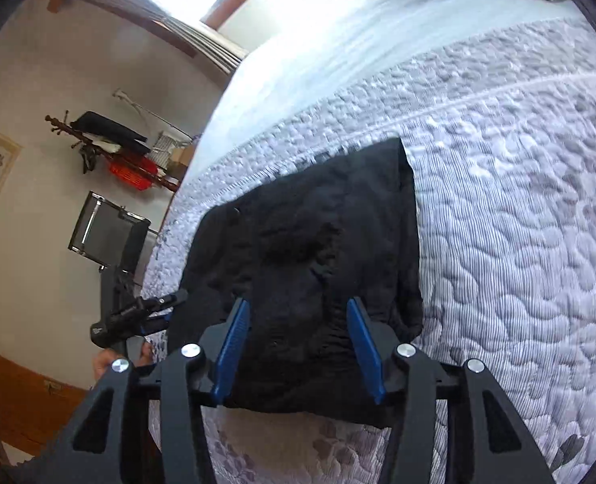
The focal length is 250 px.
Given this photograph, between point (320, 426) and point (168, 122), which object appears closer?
point (320, 426)

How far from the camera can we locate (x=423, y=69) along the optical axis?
271 mm

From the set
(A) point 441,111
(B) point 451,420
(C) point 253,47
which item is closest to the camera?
(B) point 451,420

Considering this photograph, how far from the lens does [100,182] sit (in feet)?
5.57

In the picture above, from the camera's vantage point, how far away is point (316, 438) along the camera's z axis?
6.72 inches

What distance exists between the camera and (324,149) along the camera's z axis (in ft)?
1.15

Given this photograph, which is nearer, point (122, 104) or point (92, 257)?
point (92, 257)

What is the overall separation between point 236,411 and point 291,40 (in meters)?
1.24

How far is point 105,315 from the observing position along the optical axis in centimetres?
24.6

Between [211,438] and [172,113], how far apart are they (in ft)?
9.41

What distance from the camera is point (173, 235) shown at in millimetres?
669

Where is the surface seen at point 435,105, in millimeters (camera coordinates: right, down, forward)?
(169, -168, 234)

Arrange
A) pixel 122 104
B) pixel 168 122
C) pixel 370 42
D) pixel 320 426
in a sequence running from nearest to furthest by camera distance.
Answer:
1. pixel 320 426
2. pixel 370 42
3. pixel 122 104
4. pixel 168 122

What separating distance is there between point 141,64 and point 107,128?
2.676 ft

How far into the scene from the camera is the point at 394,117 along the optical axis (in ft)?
0.91

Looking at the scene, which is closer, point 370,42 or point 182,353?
point 182,353

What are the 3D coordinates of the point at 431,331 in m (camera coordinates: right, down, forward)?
(0.099, 0.066, 0.155)

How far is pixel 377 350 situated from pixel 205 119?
2.77 metres

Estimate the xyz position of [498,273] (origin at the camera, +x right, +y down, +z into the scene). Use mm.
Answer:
(144, 22, 133)

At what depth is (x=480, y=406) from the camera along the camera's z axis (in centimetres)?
4.4

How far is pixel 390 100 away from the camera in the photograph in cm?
29.5

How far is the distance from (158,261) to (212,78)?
75.40 inches

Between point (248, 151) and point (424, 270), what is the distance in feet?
1.60
